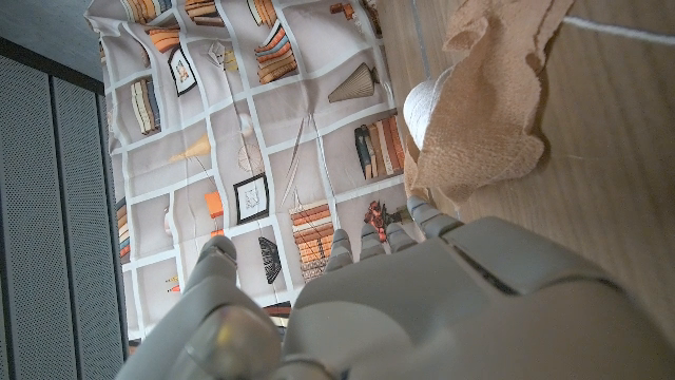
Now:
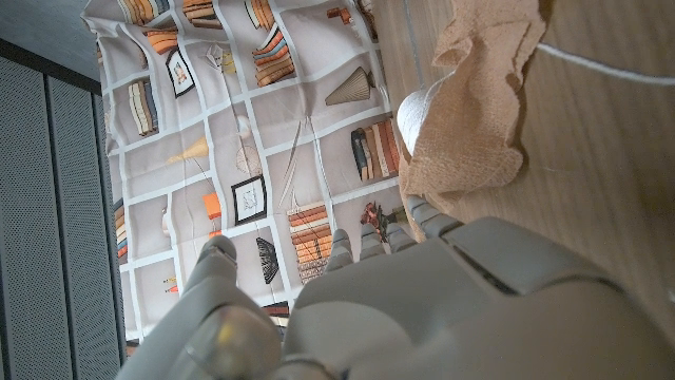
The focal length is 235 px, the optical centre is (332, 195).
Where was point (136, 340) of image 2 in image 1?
[138, 340]
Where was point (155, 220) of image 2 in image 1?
[157, 219]
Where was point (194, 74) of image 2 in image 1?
[196, 72]
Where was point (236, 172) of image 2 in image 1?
[238, 170]
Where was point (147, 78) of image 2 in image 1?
[149, 77]
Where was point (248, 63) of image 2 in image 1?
[250, 61]
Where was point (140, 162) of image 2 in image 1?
[143, 160]
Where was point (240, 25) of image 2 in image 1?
[243, 23]
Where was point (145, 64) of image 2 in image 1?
[147, 63]
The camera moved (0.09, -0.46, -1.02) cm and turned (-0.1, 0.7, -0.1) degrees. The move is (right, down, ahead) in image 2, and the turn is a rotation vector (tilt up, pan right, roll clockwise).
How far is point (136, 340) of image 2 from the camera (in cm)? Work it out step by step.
In image 1: (138, 340)
Lens distortion: small, but non-square pixels can throw off triangulation
Depth ≈ 66.2 cm
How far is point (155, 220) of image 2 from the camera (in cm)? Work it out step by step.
In image 1: (157, 219)
Lens distortion: small
Without the rotation = (157, 219) rotated by (0.1, -0.7, 0.1) degrees = (152, 218)
Disparity in x = 152 - 155 = -3 px, too small to triangulate
Depth ≈ 67.9 cm
